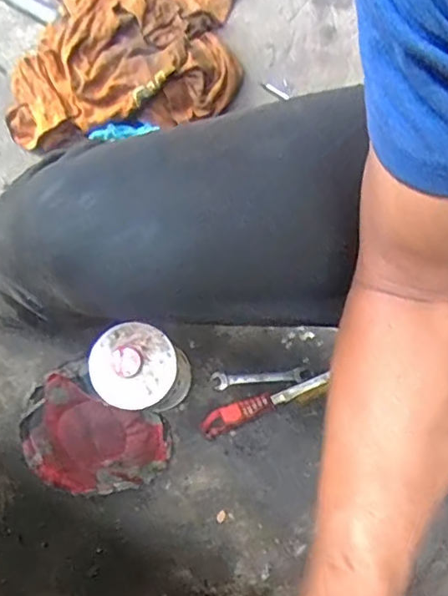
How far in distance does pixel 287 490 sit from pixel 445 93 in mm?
570

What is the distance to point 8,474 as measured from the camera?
2.403 ft

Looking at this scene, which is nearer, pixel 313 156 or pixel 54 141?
pixel 313 156

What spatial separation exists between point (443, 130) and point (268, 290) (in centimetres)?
14.1

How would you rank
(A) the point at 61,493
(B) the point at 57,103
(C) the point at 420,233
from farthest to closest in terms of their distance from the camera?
(B) the point at 57,103
(A) the point at 61,493
(C) the point at 420,233

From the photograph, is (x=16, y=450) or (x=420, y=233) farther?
(x=16, y=450)

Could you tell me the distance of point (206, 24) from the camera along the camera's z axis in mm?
827

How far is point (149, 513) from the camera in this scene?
719 millimetres

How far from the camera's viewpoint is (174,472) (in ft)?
2.387

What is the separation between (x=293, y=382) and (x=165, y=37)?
48.6 cm

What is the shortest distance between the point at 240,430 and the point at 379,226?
0.461 m

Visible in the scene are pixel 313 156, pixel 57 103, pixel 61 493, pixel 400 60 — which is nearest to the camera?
pixel 400 60

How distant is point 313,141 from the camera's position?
1.150 feet

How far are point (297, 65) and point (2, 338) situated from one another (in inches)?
21.47

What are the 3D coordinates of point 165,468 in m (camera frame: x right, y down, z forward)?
(-0.074, 0.215, 0.725)

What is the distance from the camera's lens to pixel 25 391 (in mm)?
755

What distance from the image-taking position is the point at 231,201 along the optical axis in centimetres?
32.9

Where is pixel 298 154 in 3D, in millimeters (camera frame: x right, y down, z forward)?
(43, -82, 345)

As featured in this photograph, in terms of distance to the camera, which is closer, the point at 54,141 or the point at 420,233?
the point at 420,233

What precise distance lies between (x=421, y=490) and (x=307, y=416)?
434 mm

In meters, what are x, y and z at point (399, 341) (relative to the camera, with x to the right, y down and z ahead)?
(0.101, 0.026, 0.335)

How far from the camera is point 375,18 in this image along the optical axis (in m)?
0.258

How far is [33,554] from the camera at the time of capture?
0.705 meters
